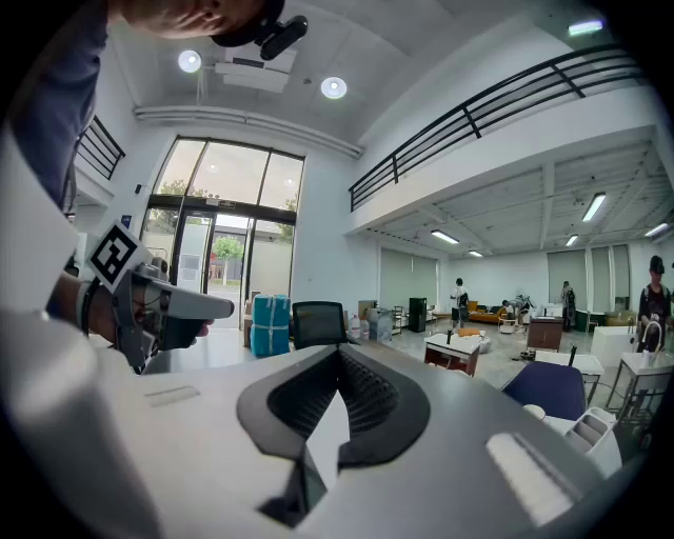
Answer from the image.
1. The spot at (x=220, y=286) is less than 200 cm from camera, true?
No.
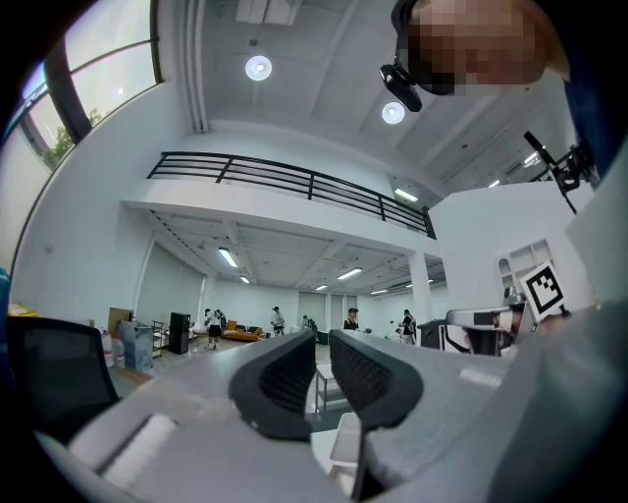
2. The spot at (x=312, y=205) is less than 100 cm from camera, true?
No.
